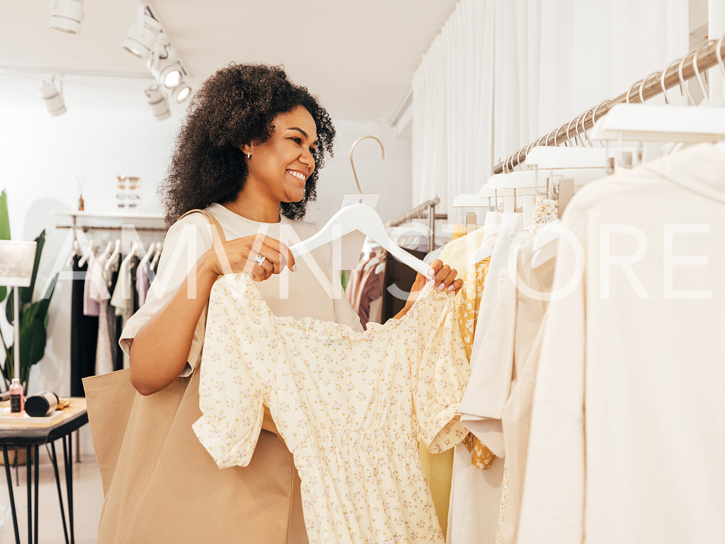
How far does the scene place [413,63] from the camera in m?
3.68

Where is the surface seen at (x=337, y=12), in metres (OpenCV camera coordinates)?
(-0.13, -1.33, 2.91)

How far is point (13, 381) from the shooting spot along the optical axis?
2417 mm

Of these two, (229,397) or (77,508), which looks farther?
(77,508)

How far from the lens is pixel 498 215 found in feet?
3.98

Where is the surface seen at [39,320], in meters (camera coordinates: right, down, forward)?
(-2.50, 0.38, 4.49)

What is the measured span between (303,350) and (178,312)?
22 centimetres

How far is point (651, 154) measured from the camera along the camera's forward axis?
0.97 meters

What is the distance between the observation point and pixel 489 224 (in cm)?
122

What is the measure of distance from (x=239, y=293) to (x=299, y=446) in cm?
28

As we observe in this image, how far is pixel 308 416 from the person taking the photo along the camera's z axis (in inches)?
38.9

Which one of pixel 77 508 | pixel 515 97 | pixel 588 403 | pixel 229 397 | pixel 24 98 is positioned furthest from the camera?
pixel 24 98

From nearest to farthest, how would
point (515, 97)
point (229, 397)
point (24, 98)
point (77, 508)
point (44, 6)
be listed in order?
point (229, 397) < point (515, 97) < point (44, 6) < point (77, 508) < point (24, 98)

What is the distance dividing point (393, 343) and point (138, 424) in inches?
19.2

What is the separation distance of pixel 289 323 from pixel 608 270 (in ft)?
1.84

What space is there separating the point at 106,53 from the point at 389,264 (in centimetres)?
233

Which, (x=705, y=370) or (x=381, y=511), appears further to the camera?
(x=381, y=511)

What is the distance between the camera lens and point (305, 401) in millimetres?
998

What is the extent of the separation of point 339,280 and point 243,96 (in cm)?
49

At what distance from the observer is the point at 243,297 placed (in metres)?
0.96

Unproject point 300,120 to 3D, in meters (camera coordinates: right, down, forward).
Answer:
(-0.14, -0.35, 1.33)

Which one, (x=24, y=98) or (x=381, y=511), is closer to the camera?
(x=381, y=511)

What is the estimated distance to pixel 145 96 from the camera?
4159 millimetres
